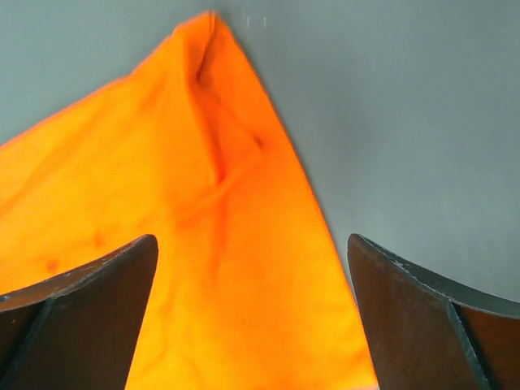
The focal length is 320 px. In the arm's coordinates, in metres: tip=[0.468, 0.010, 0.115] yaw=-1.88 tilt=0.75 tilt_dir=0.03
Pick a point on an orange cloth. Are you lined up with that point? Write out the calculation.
Orange cloth: pixel (175, 153)
Spot straight below the gripper: (291, 203)
Gap right in the picture ≈ -0.091 m
Gap up in the picture ≈ 0.036 m
Picture right, in the arm's axes = (cos(yaw), sin(yaw)) = (cos(-1.88), sin(-1.88)) = (-0.304, -0.953)
Picture up, in the arm's axes = (-sin(yaw), cos(yaw)) = (0.953, -0.304)
Move = gap right × picture right + gap up × picture up = -0.091 × (-0.304, -0.953) + 0.036 × (0.953, -0.304) = (0.062, 0.076) m
New position = tip + move = (0.468, 0.010) + (0.062, 0.076) = (0.530, 0.086) m
Distance to move = √(0.062² + 0.076²) = 0.098 m
Lined up (within 0.02 m)? 0.098 ≥ 0.02, so no
